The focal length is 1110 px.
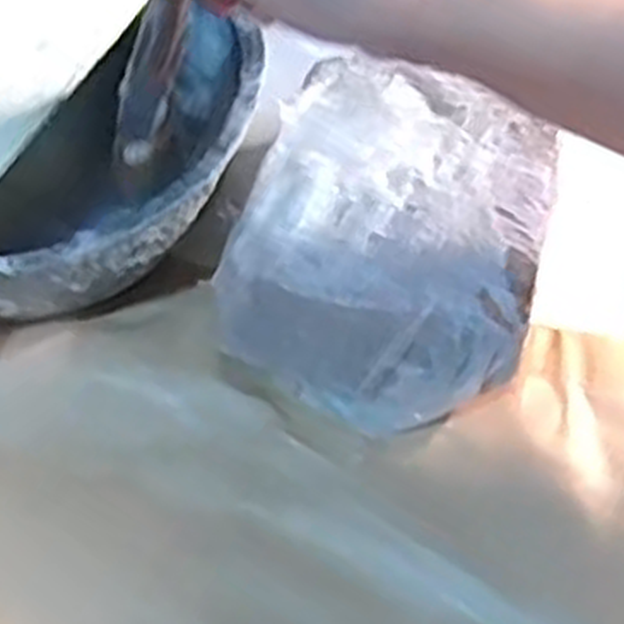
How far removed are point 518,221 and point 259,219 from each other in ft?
0.326

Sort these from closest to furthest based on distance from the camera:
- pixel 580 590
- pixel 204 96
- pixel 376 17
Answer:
pixel 376 17, pixel 580 590, pixel 204 96

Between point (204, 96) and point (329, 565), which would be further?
point (204, 96)

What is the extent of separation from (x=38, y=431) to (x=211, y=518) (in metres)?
0.080

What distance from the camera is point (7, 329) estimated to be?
1.516 ft

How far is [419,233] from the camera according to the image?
0.425 meters

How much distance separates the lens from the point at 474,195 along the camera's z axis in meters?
0.440

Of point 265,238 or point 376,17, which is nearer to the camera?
point 376,17

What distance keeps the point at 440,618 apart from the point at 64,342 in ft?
0.603

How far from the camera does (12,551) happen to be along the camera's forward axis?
419 mm

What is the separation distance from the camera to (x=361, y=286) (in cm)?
40.9

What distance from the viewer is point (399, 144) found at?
1.488ft

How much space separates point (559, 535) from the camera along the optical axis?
417 millimetres

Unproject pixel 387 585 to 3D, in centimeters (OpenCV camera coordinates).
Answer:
(2.6, 9.5, 40.7)

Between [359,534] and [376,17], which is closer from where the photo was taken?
[376,17]

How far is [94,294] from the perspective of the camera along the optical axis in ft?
1.470

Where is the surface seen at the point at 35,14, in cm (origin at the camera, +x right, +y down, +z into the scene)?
(-12.6, -13.5, 48.5)

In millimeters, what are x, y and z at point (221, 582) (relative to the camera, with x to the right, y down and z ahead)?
(-33, 96, 409)

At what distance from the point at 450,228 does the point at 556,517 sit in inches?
4.36

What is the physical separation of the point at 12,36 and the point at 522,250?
0.784 feet

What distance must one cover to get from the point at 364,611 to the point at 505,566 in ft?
0.171

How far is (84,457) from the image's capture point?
1.441ft

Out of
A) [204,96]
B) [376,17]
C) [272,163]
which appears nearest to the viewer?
[376,17]
